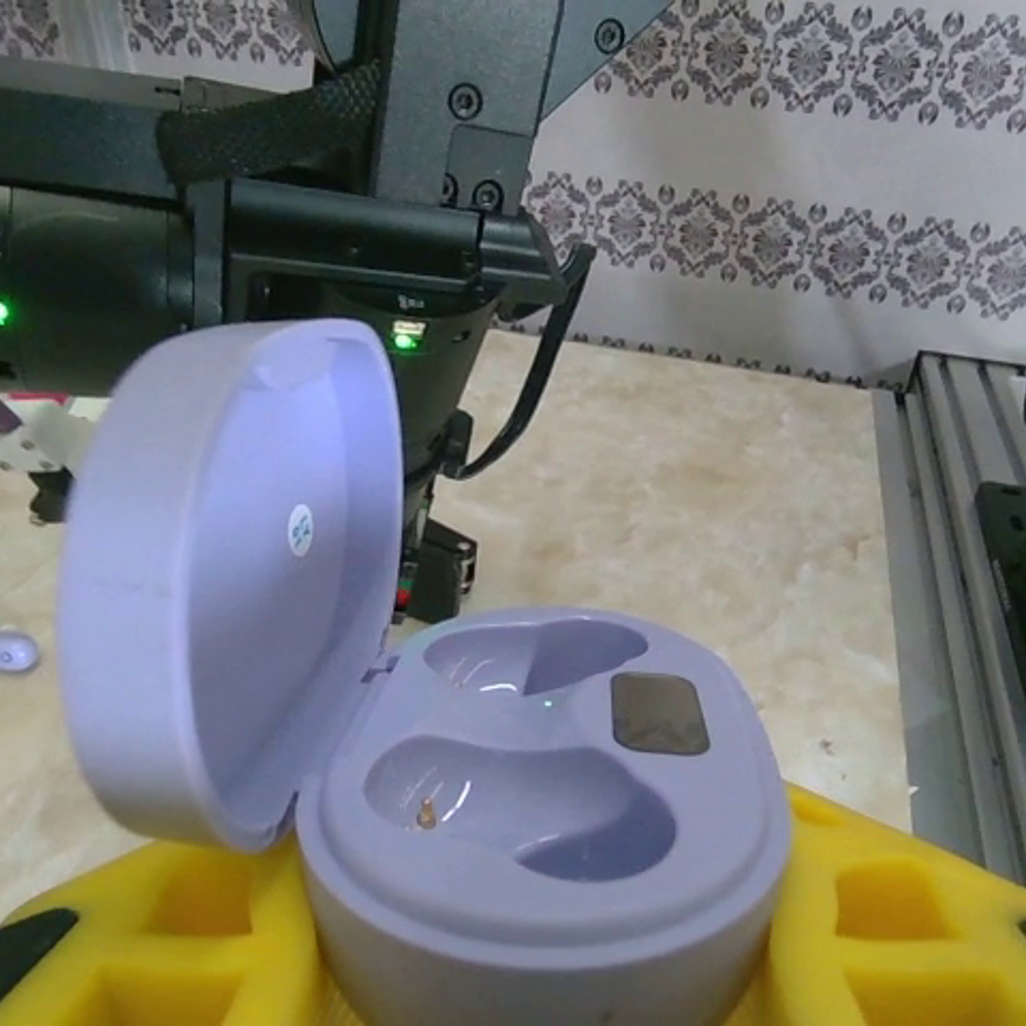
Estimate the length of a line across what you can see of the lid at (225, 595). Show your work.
True size ~ 4.1 cm
Edges: (198, 840), (256, 324)
Apparent size = sqrt((256 - 198)**2 + (840 - 324)**2) = 519 px
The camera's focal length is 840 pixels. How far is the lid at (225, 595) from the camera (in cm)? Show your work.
Distance from the camera = focal length * true size / apparent size = 840 * 4.1 / 519 = 6.6 cm
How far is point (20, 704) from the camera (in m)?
0.34
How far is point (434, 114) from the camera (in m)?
0.17
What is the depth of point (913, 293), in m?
0.66
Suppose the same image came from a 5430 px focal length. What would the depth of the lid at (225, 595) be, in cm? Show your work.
Distance from the camera = focal length * true size / apparent size = 5430 * 4.1 / 519 = 42.9 cm
